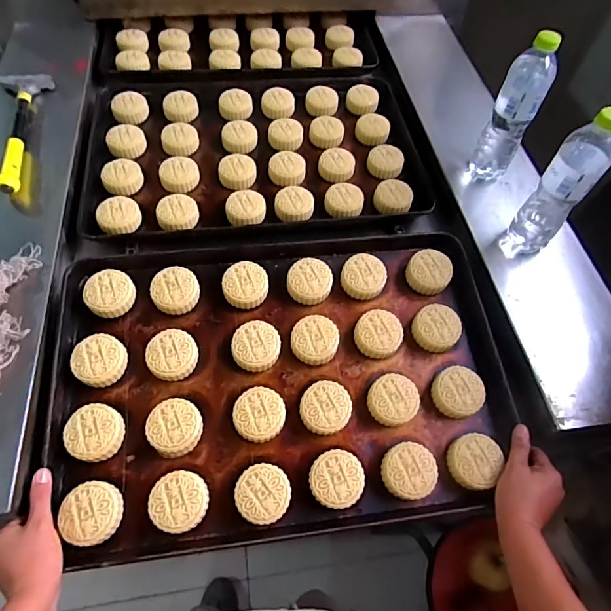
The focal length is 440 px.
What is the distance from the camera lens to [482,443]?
1.826 feet

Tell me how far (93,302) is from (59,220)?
18.0cm

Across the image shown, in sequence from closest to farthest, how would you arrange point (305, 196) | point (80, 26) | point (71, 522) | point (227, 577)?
point (71, 522), point (305, 196), point (80, 26), point (227, 577)

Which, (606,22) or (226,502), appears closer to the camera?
(226,502)

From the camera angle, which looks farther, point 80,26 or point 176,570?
point 176,570

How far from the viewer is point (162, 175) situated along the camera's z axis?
0.765 m

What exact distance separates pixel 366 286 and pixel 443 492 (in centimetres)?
29.5

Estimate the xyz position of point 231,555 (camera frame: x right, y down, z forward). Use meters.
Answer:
(-0.209, 0.704, 1.233)

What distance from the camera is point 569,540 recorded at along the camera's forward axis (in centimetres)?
83.9

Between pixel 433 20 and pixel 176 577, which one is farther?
pixel 176 577

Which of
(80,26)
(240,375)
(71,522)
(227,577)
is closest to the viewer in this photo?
(71,522)

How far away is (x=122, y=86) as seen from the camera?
2.917ft

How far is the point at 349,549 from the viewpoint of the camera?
127.0 cm

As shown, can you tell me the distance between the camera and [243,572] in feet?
4.000

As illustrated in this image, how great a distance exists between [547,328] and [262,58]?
865 millimetres

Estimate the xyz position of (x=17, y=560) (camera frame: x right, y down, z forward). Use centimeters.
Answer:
(-29.4, 26.1, 44.7)

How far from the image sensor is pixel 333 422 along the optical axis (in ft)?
1.839

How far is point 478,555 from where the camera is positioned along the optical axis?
818 mm

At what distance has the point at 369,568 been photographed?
1245 mm

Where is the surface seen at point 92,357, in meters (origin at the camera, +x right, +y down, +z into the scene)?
(-0.279, 0.068, 0.572)

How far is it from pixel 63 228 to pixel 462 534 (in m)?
0.910

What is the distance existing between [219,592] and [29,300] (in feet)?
3.251

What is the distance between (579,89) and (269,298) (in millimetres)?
1339
